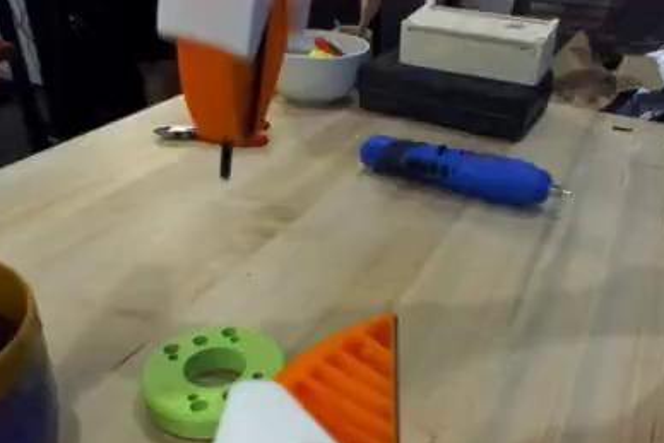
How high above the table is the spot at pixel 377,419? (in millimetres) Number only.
190
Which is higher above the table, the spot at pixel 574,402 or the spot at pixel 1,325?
spot at pixel 1,325
